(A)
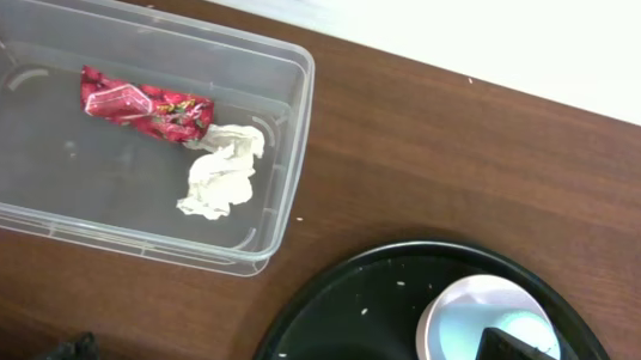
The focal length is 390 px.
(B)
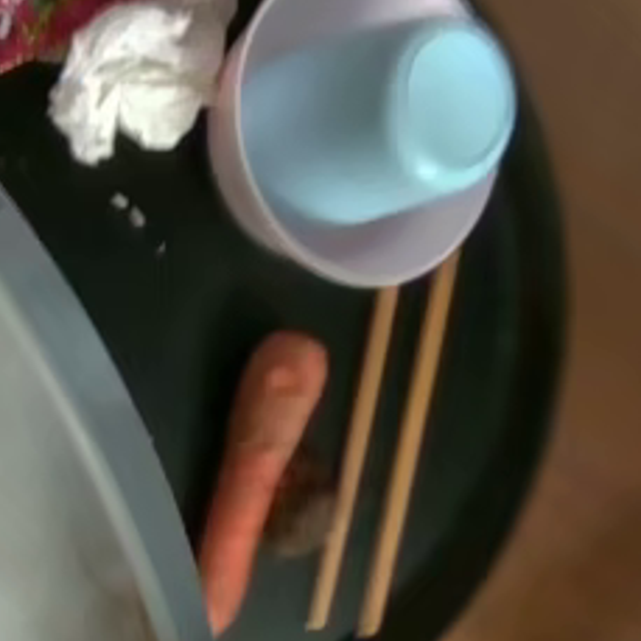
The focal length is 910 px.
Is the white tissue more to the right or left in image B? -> left
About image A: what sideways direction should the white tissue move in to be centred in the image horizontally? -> right
